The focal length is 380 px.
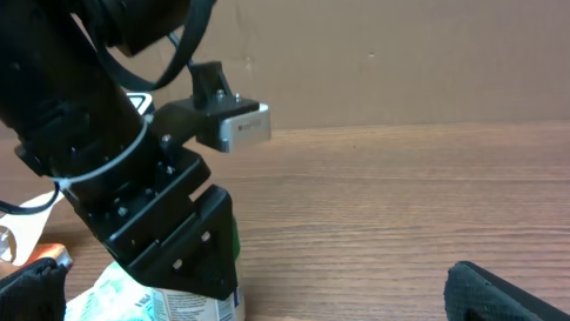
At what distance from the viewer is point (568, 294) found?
31.2 centimetres

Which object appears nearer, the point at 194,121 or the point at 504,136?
the point at 194,121

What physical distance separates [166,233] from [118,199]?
3.2 cm

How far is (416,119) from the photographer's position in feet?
2.015

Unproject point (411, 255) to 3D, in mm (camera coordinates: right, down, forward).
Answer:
(117, 88, 364)

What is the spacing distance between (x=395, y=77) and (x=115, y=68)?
0.482 m

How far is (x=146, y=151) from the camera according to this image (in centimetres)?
20.3

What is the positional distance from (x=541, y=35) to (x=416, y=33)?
0.162 m

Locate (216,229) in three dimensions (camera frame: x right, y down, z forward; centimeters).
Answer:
(-4.0, 4.0, 22.4)

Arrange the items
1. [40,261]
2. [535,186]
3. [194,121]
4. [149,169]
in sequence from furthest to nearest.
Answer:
1. [535,186]
2. [194,121]
3. [149,169]
4. [40,261]

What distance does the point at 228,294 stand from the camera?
0.255m

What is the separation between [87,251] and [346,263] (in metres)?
0.278

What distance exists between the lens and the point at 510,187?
0.441 m

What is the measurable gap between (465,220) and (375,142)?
19.9 cm

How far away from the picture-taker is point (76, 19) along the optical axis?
0.597 feet

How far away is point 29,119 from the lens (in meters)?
0.167

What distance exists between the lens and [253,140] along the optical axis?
0.248m

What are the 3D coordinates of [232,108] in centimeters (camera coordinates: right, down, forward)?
(-3.3, -3.2, 23.5)

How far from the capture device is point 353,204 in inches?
17.46

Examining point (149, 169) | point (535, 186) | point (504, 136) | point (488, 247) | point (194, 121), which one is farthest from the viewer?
point (504, 136)

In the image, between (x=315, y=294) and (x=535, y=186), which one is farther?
(x=535, y=186)

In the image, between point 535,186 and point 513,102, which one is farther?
point 513,102

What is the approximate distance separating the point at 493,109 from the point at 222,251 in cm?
51.5
